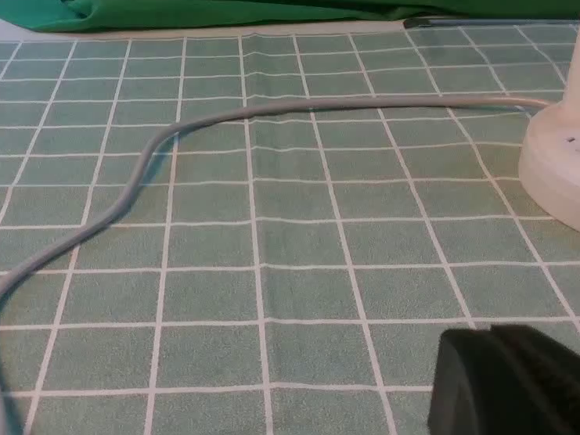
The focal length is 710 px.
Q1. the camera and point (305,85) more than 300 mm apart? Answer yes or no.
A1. Yes

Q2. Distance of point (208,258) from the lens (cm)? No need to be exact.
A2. 37

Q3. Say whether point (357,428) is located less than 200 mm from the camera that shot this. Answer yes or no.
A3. No

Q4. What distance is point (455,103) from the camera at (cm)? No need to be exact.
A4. 51

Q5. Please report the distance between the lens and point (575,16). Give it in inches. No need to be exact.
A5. 25

